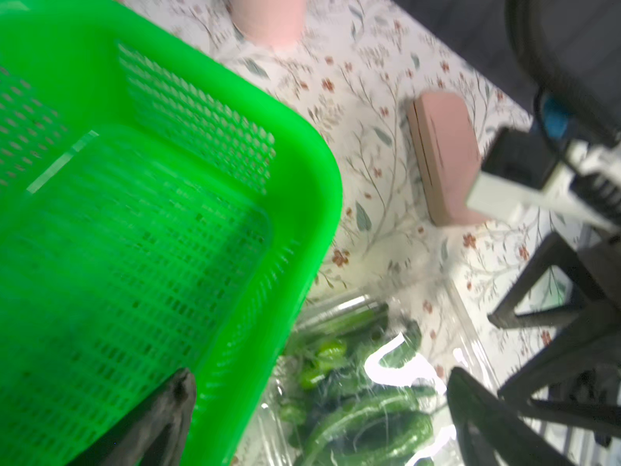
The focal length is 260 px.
Measure how far the spot at pixel <298, 128> and the spot at pixel <223, 200> are from each other. Report lengths in centimeters. Just the number.
11.5
How much distance separates the camera from the spot at pixel <137, 102>? Report lengths in centimeters. Just the number.
23.2
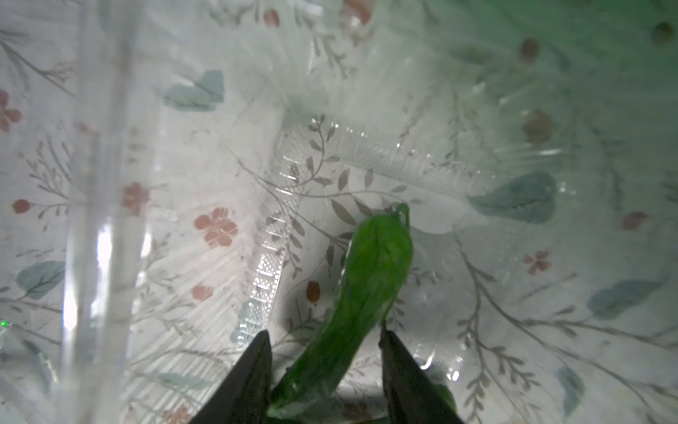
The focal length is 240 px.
Measure how far the spot at pixel <208, 30> and the spot at pixel <176, 176> are from each other. Report lengths in centimeters. Just the number.
5.2
How much distance separates the camera from the spot at pixel <144, 260>? Report lengths in centimeters. Just the number.
10.2
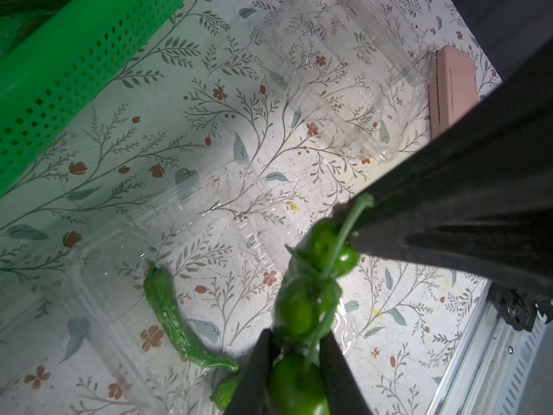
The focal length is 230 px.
Measure how far the spot at pixel <273, 28> and the spot at pixel <445, 337> are from each other. Report lengths in centimeters. Just the number.
41.2
How much distance separates the camera from the spot at pixel <481, 24>? Report lengths in centimeters. Just the number.
43.4
